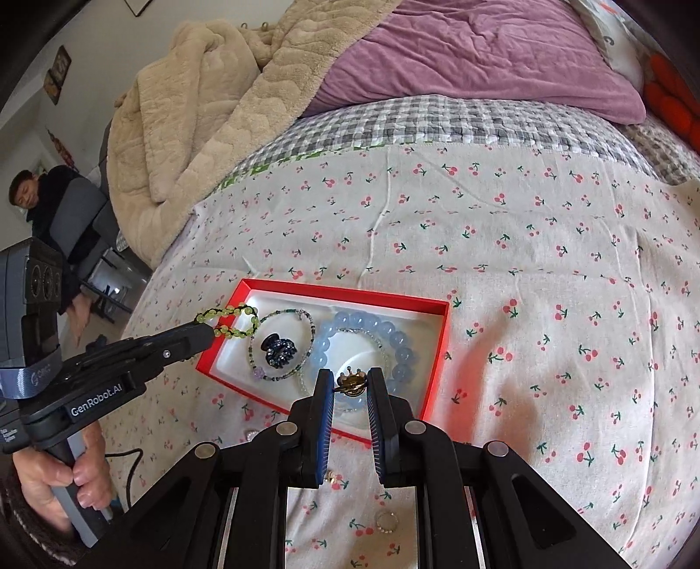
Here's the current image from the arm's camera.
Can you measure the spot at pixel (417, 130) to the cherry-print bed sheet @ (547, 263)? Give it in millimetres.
241 mm

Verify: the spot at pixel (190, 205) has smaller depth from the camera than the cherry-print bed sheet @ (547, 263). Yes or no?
no

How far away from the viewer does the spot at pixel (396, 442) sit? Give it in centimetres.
7.4 cm

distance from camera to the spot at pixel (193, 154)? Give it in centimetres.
54.3 cm

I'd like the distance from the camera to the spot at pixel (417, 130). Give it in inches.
11.7 in

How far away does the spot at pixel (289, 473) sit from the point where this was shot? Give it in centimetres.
6.4 cm

